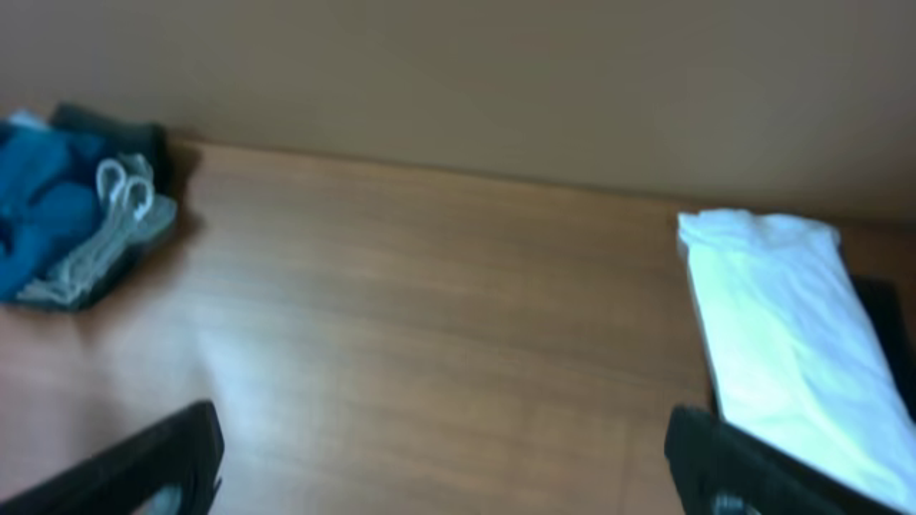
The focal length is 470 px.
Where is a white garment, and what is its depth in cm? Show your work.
Position in the image: (806, 392)
Edges: (717, 395), (873, 334)
Apparent size = √((873 - 717)² + (395 - 334)²) = 168 px
Real size ≈ 17.9 cm
Depth = focal length · real size / apparent size = 470 · 17.9 / 168 = 50.1 cm
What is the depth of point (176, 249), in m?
0.61
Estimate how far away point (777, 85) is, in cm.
43.0
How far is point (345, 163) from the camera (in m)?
0.67
